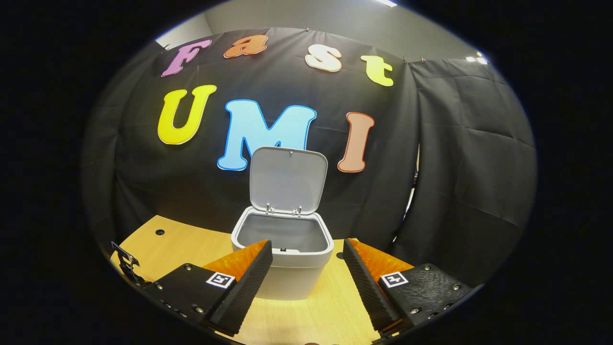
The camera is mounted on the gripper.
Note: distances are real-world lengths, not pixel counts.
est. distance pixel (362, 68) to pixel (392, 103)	25.6cm
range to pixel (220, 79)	42.1cm
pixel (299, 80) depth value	50.0cm
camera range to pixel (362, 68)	54.5cm
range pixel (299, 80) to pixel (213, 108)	35.8cm
